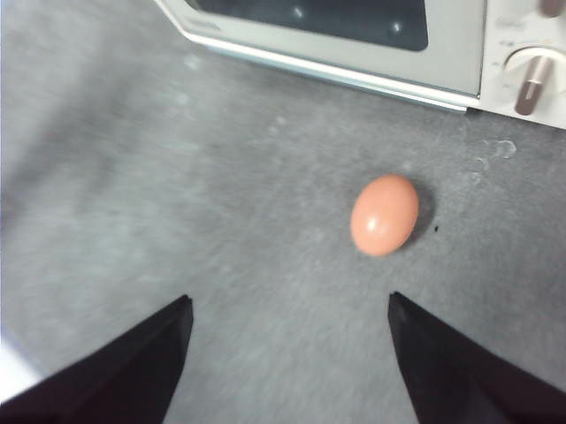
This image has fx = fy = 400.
From this photo, how wide is the egg seen at <386, 215> in inches? Format: JSON Answer: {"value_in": 1.7}
For this image, determine the depth of the egg seen at <386, 215>. I need it in inches. Format: JSON Answer: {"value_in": 10.4}
